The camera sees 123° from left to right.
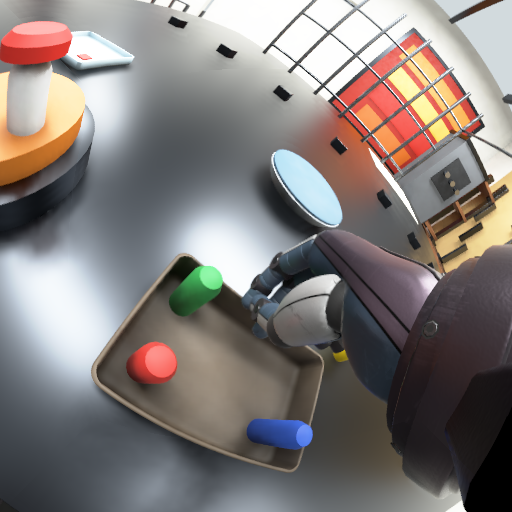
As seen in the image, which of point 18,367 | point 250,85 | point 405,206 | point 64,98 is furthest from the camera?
point 405,206

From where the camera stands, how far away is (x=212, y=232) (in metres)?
0.241

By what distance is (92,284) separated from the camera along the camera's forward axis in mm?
143

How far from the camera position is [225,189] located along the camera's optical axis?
0.944ft

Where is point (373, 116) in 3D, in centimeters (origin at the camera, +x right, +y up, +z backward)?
(179.0, 212.5, -290.4)

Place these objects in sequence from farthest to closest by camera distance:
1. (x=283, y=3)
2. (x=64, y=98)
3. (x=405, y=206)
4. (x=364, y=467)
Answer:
1. (x=283, y=3)
2. (x=405, y=206)
3. (x=364, y=467)
4. (x=64, y=98)

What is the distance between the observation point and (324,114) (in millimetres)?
1265

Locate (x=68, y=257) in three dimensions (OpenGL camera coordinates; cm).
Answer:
(-13.8, -0.1, -13.9)

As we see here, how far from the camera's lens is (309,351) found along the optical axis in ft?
0.647

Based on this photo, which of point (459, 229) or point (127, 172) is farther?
point (459, 229)

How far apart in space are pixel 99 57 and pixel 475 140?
465.3cm

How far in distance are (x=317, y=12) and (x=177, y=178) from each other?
14.020ft

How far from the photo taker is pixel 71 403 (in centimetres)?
9.7

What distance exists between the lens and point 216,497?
0.111 metres

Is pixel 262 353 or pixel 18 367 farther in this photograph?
pixel 262 353

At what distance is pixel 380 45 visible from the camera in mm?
2161

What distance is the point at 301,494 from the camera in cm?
14.4

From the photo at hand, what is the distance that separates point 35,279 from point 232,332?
163mm

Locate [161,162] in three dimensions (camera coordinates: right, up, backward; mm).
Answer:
(-107, 106, -242)

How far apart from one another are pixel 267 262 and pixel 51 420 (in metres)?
0.251

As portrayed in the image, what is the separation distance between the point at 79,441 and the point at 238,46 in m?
1.720

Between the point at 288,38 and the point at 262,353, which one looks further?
the point at 288,38

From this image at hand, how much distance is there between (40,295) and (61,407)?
0.075 metres
